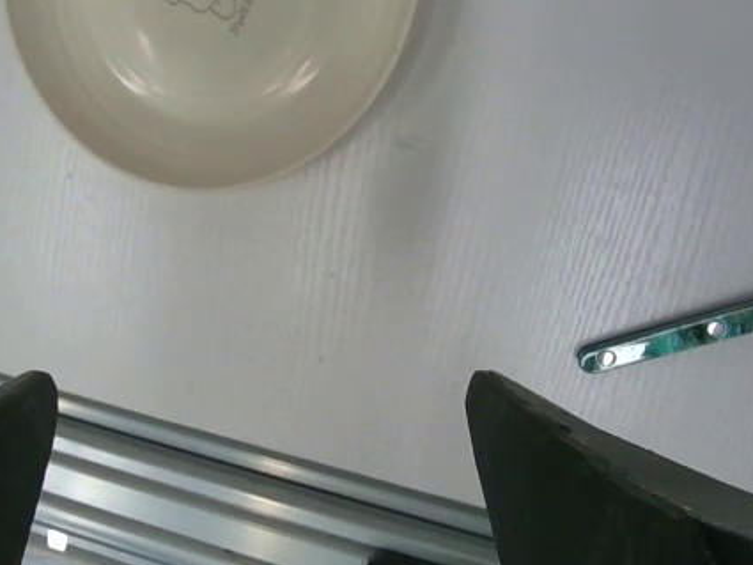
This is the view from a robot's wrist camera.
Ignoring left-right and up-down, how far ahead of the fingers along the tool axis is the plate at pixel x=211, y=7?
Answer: 23.3 centimeters.
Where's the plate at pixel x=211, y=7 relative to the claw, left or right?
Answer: Left.
